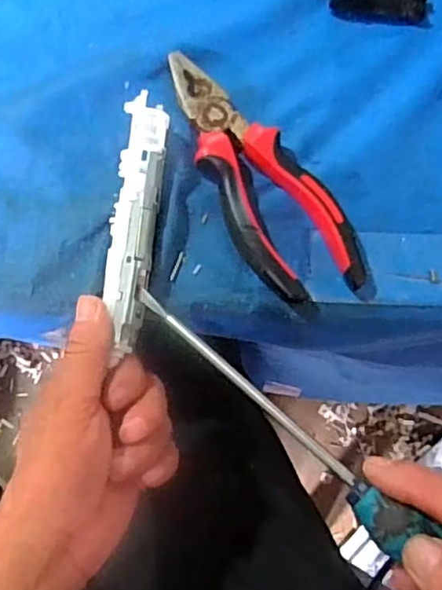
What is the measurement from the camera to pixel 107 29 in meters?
0.38

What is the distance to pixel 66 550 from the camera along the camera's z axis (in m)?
0.28

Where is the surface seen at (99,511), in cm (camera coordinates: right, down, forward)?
(-5.9, 10.4, 29.6)

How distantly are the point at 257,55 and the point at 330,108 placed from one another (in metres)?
0.06

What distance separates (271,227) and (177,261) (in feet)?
0.18

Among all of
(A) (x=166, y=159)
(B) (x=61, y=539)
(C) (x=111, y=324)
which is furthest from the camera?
(A) (x=166, y=159)

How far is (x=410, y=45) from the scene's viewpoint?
0.39 m

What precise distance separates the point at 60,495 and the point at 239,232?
16.2 cm

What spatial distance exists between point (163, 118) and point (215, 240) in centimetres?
7.3

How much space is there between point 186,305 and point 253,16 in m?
0.19

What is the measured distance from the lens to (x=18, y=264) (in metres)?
0.34

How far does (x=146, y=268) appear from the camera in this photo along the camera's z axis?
332 mm

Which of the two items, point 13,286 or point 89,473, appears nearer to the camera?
point 89,473

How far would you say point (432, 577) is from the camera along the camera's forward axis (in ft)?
0.81

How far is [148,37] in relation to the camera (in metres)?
0.38

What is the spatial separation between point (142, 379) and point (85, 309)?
1.84 inches

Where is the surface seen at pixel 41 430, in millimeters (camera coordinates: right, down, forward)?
(-84, 63, 287)

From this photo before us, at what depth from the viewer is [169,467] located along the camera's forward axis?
1.070 feet

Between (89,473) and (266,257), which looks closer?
(89,473)

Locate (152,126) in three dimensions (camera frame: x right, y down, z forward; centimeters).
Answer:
(-3.8, -9.2, 34.3)

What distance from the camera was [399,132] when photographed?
14.73 inches

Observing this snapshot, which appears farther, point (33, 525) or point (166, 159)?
point (166, 159)

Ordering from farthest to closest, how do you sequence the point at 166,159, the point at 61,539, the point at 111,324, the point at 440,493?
the point at 166,159 > the point at 111,324 > the point at 61,539 > the point at 440,493
